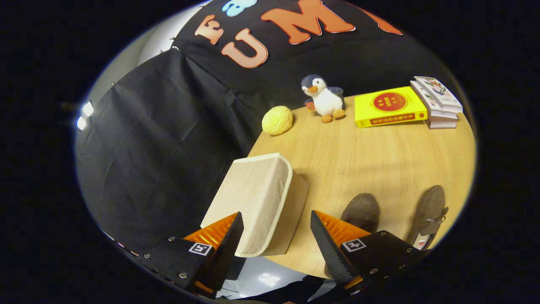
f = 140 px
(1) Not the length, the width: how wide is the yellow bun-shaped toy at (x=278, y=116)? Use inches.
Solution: About 6 in.
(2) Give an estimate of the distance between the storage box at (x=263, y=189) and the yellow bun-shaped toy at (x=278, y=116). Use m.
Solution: Close to 0.47 m.
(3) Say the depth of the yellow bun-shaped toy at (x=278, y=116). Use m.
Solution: The yellow bun-shaped toy at (x=278, y=116) sits about 0.62 m away.
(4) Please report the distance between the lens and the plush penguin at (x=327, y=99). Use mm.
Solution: Somewhere near 480 mm.
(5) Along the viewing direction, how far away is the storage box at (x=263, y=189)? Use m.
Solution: 0.26 m from the camera.
